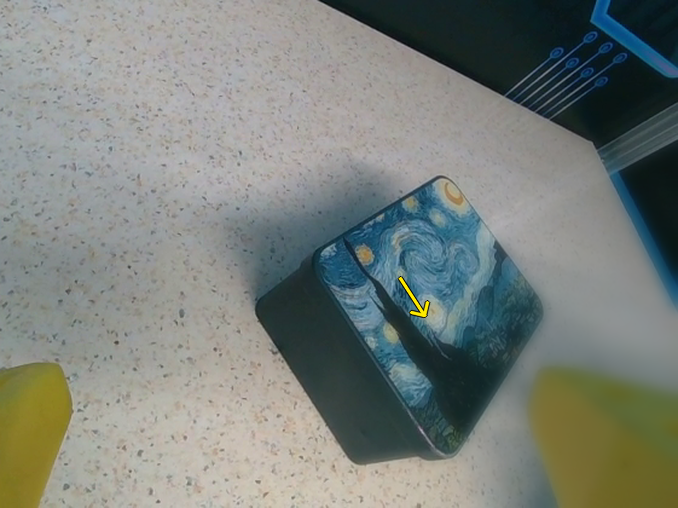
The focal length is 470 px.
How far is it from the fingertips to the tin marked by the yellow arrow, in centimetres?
20.2 cm

